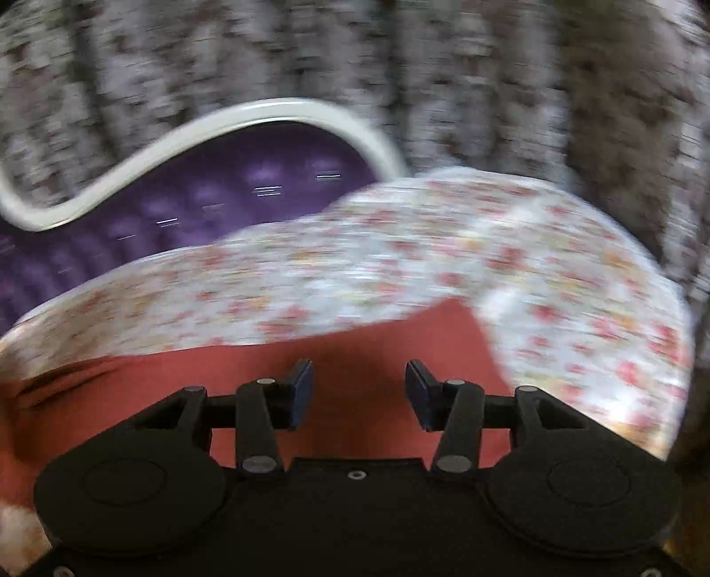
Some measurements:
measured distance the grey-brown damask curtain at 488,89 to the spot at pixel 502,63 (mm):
66
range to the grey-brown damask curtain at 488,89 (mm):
535
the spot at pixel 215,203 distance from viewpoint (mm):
522
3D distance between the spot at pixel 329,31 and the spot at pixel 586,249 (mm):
532
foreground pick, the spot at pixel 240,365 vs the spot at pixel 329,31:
spot at pixel 240,365
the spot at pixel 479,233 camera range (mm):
417
